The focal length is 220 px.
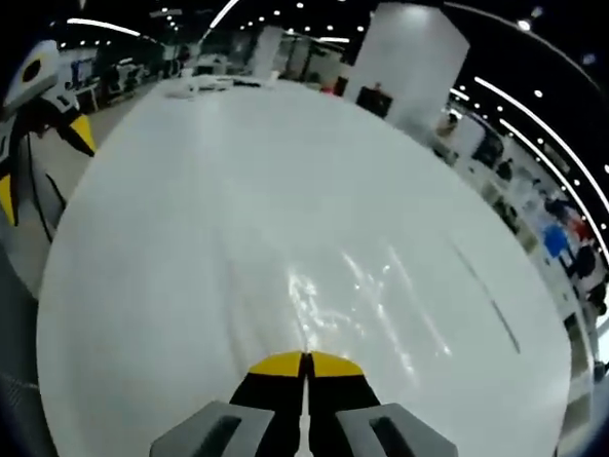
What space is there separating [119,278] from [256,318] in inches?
5.20

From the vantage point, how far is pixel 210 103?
537mm

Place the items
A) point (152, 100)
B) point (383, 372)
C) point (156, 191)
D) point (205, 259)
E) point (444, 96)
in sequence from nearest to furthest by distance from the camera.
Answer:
point (383, 372)
point (205, 259)
point (156, 191)
point (152, 100)
point (444, 96)

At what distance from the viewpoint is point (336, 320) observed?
173 mm

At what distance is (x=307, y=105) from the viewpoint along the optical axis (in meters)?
0.758

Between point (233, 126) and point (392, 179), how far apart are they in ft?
1.182

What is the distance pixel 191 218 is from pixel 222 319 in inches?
4.66

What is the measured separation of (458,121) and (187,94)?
2248 mm

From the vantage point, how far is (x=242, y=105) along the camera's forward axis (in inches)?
22.54

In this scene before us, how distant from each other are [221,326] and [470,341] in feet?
0.935

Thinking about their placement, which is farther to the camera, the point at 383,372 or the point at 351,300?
the point at 351,300

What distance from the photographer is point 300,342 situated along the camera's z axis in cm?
15.2

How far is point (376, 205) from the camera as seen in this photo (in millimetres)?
327

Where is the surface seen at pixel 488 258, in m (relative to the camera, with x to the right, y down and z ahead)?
(0.401, 0.056, 0.344)

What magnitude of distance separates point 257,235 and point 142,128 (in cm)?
41.0

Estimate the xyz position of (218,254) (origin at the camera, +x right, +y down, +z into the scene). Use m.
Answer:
(-0.080, 0.023, 0.190)

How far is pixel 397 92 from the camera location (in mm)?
1957

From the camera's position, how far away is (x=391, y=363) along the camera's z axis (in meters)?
0.153

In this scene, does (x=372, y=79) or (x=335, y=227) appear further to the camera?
(x=372, y=79)

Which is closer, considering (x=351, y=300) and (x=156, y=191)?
(x=351, y=300)

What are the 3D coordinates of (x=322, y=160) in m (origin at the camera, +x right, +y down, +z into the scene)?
(0.034, -0.127, 0.392)

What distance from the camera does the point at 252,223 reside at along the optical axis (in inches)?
9.00

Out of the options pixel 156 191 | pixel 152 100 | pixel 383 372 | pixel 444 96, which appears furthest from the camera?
pixel 444 96
